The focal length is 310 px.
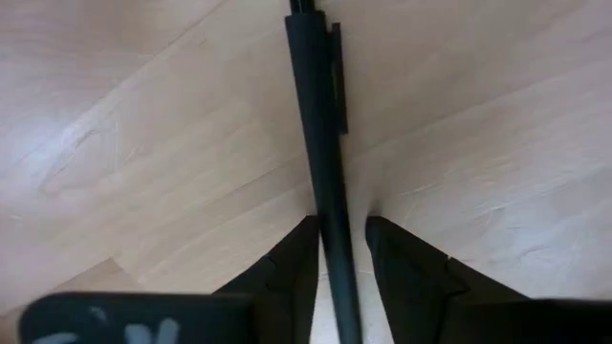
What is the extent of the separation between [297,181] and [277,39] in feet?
0.124

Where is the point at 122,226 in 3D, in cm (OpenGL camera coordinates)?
(-6.3, -1.8, -10.5)

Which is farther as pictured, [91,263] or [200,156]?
[91,263]

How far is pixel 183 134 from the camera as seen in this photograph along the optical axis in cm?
8.8

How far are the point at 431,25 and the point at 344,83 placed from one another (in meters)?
0.023

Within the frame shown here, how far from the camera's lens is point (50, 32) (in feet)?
0.263

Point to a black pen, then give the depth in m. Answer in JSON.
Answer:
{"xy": [317, 143], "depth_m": 0.080}

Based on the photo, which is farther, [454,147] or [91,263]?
[91,263]

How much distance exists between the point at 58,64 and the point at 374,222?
9.9 centimetres

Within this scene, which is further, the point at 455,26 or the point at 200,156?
the point at 200,156

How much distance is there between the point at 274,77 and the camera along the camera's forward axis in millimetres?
77

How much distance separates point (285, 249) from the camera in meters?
0.075

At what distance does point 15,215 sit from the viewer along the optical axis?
0.108m

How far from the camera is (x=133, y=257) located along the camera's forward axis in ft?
0.362

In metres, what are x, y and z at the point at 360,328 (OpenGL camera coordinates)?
(0.019, -0.055, -0.110)

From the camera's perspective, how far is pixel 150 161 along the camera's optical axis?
0.093m

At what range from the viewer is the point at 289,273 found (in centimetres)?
6.3
